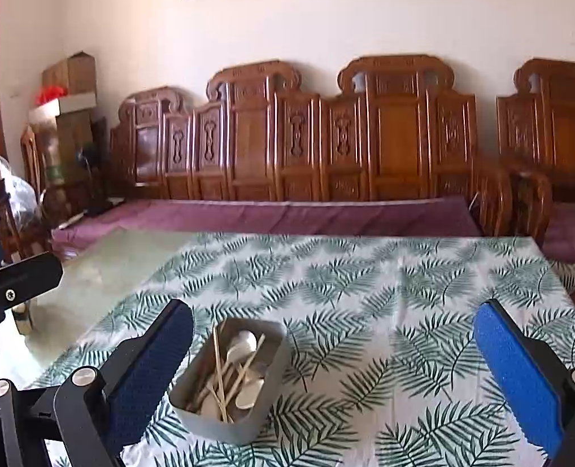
Prompt: The spot at pixel (x=134, y=256) is how far from the camera? (Unit: metres)
Response: 0.98 m

Prompt: For the spot at pixel (x=521, y=143) and the spot at pixel (x=122, y=9), which is farther from the camera?
Response: the spot at pixel (x=122, y=9)

Prompt: whether the spot at pixel (x=53, y=116) is farther from the viewer than the spot at pixel (x=207, y=257)
(Y/N)
Response: Y

